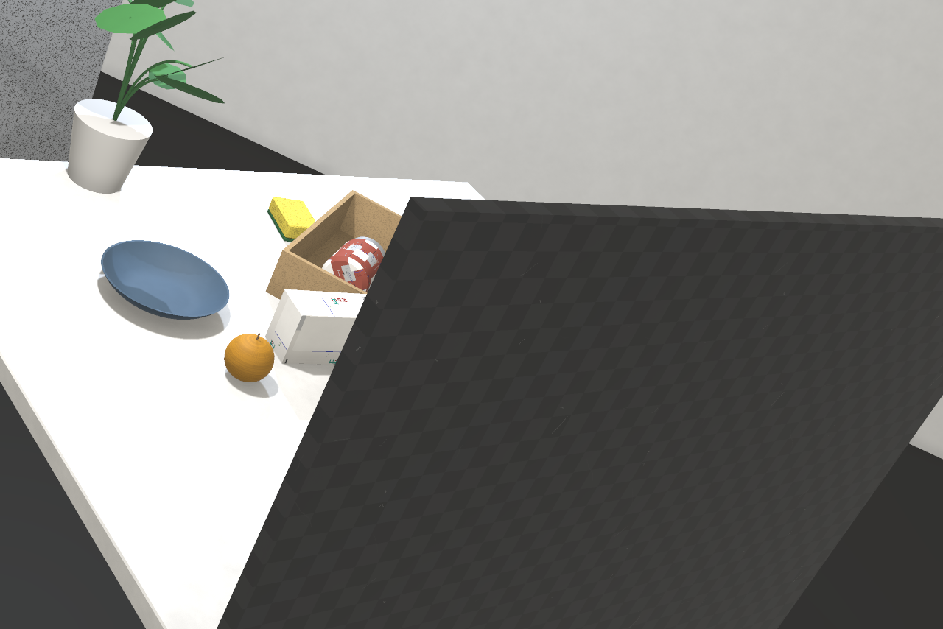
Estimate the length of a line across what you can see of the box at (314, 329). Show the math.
True size ≈ 10.1 cm
Edges: (313, 363), (317, 291)
Size in the image = √((317 - 313)² + (363 - 291)²) = 72 px
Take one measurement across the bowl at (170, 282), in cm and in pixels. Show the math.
True size ≈ 18.0 cm
Edges: (101, 259), (228, 301)
Size in the image = √((228 - 101)² + (301 - 259)²) = 134 px
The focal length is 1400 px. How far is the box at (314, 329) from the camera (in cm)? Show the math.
Distance from the camera = focal length × true size / size in the image = 1400 × 10.1 / 72 = 196.4 cm
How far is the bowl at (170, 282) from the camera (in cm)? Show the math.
Distance from the camera = focal length × true size / size in the image = 1400 × 18.0 / 134 = 188.1 cm
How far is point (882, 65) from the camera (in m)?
4.156
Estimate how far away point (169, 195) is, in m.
2.183
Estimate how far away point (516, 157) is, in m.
4.442
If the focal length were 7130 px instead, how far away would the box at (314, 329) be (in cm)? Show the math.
Distance from the camera = focal length × true size / size in the image = 7130 × 10.1 / 72 = 1000.2 cm
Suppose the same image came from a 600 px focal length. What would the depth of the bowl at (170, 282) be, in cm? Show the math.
Distance from the camera = focal length × true size / size in the image = 600 × 18.0 / 134 = 80.6 cm
